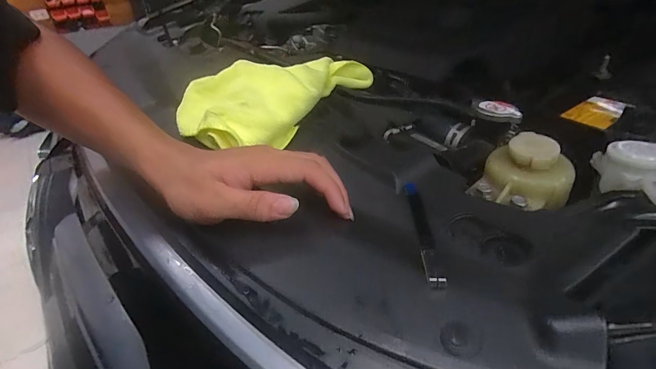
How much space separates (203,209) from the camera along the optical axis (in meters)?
0.272

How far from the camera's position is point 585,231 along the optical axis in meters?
0.253

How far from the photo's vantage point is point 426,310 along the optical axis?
209mm

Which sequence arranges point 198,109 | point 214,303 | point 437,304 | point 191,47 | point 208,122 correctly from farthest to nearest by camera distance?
point 191,47, point 198,109, point 208,122, point 214,303, point 437,304

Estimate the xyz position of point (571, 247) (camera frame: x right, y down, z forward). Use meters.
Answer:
(0.163, 0.042, 0.244)

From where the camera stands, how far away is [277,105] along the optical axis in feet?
1.418

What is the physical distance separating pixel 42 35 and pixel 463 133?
17.64 inches

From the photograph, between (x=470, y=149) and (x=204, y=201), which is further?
(x=470, y=149)

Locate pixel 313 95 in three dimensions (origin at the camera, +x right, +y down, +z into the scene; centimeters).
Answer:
(-1.8, -10.8, 44.4)

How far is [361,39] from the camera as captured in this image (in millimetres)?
742

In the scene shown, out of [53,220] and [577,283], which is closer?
[577,283]

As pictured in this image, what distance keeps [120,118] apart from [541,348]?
35.4 centimetres

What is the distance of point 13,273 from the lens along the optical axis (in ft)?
5.743

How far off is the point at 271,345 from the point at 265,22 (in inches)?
35.85

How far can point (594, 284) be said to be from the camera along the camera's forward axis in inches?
8.48

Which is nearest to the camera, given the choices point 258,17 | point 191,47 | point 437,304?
point 437,304

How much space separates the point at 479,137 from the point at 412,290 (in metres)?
0.258

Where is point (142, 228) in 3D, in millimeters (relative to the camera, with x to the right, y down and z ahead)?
(-164, 39, 325)

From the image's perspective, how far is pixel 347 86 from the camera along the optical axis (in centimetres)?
52.6

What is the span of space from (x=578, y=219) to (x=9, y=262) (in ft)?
7.641

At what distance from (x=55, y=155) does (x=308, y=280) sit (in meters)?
0.441

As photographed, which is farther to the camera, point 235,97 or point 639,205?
point 235,97

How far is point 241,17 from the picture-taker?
43.55 inches
